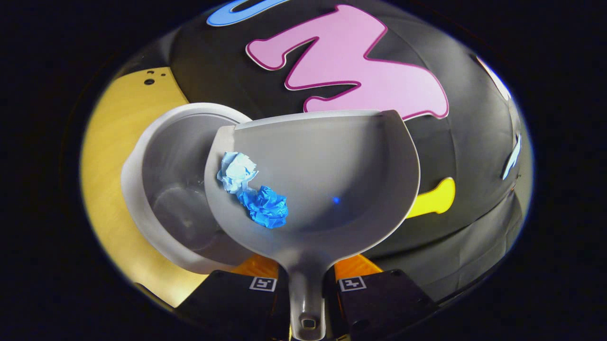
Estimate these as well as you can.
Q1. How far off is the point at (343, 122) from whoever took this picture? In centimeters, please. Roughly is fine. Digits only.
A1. 15

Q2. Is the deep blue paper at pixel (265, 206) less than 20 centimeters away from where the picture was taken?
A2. Yes

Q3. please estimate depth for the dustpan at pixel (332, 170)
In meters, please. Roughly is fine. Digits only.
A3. 0.15

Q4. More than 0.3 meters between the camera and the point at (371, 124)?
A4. No

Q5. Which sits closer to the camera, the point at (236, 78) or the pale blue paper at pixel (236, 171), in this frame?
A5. pale blue paper at pixel (236, 171)

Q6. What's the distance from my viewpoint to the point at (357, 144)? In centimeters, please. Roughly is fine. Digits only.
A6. 15

